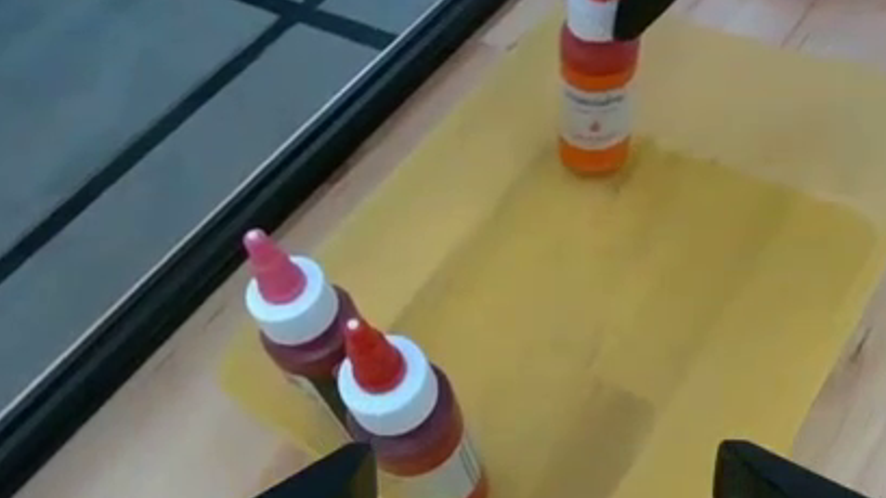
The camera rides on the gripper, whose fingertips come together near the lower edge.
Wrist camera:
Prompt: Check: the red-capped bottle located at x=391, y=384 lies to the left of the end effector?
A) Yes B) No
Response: A

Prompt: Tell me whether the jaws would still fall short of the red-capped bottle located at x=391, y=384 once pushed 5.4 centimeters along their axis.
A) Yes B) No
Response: A

